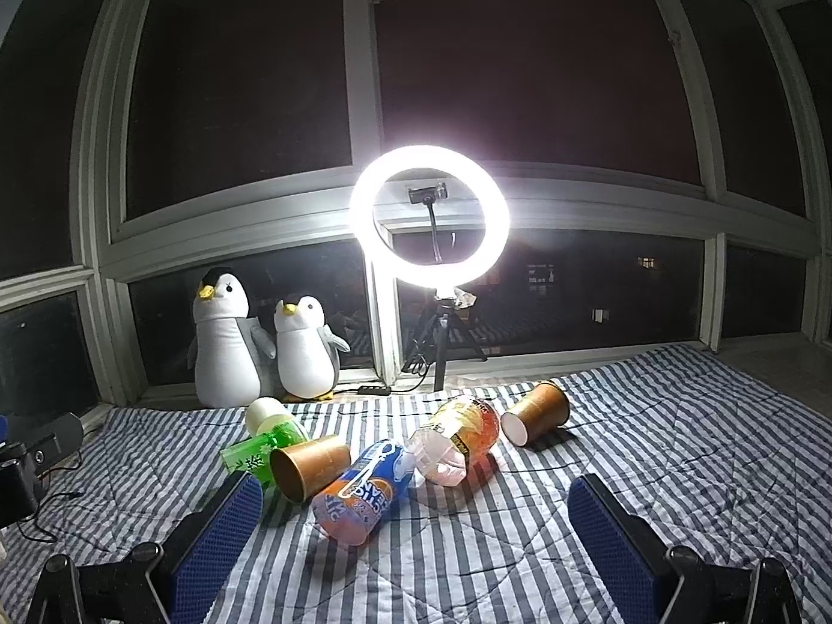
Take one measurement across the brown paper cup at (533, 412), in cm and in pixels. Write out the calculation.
Physical size: about 6.0 cm
Edges: (521, 398), (548, 430)
Apparent size = sqrt((548 - 521)^2 + (430 - 398)^2) = 42 px
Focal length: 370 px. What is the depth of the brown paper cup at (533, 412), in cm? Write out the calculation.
Distance from the camera = focal length * physical size / apparent size = 370 * 6.0 / 42 = 52.9 cm
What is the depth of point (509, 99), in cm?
65.2
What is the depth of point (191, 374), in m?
0.855
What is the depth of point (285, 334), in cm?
71.1
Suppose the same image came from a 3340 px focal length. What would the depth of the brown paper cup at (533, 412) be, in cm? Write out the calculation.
Distance from the camera = focal length * physical size / apparent size = 3340 * 6.0 / 42 = 477.1 cm
